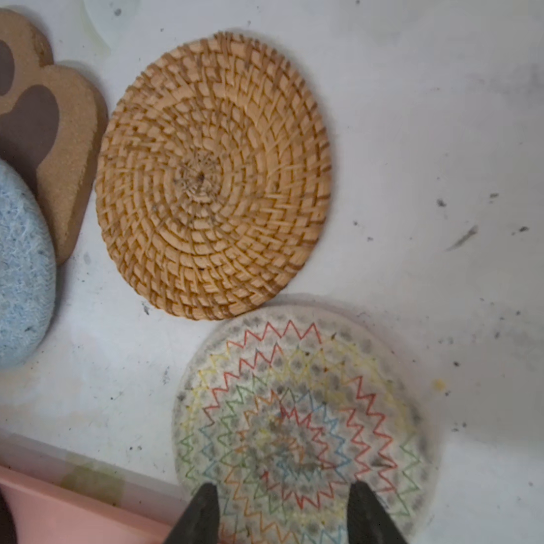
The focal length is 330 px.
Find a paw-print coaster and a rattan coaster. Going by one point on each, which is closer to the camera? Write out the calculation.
Paw-print coaster: pixel (18, 105), depth ≈ 16.0 cm
Rattan coaster: pixel (215, 175), depth ≈ 13.8 cm
Comparison: 13.8 < 16.0
Answer: rattan coaster
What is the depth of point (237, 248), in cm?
13.4
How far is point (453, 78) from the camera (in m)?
0.115
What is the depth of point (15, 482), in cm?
15.9
